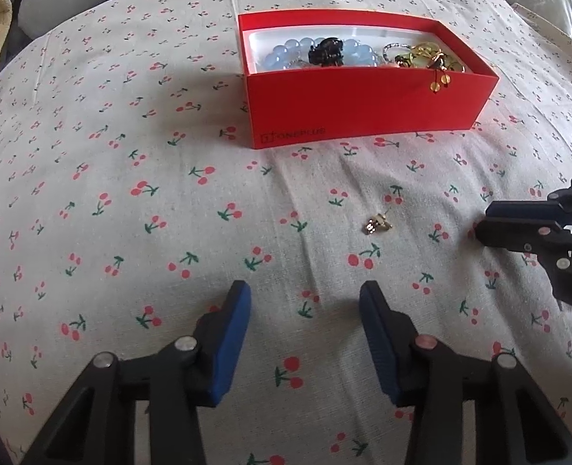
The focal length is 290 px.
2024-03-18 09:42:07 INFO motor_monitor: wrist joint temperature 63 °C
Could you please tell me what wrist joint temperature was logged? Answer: 63 °C
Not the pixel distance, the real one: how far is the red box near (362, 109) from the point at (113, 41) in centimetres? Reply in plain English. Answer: Just about 32.6cm.
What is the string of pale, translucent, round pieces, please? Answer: A string of beads
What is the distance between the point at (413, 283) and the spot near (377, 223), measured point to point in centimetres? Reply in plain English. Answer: Estimated: 3.8cm.
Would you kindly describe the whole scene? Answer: A red open-topped box holding beads and gold-coloured jewellery sits on a pale cloth printed with small red cherries and green leaves. A tiny shiny item lies on the cloth in front of it. Dark gripper fingers reach in from the bottom, and another dark gripper part is visible at the right.
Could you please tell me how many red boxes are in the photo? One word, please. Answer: One
